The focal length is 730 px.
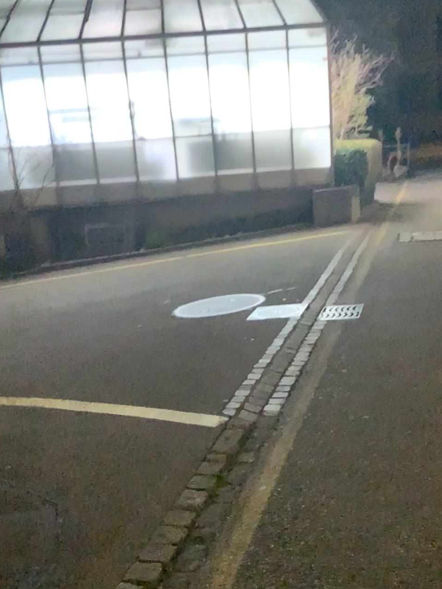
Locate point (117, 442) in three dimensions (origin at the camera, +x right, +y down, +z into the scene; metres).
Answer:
(-0.57, 0.82, 4.04)

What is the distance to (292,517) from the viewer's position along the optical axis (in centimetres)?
306

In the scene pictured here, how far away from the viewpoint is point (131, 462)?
3762 millimetres

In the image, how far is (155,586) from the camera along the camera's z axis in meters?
2.67

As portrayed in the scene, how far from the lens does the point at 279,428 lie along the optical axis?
13.4ft

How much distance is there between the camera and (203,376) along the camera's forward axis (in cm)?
493

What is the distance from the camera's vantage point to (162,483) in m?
3.51

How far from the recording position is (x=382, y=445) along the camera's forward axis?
3.67 m

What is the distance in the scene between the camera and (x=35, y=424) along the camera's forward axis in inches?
173

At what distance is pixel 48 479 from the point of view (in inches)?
142
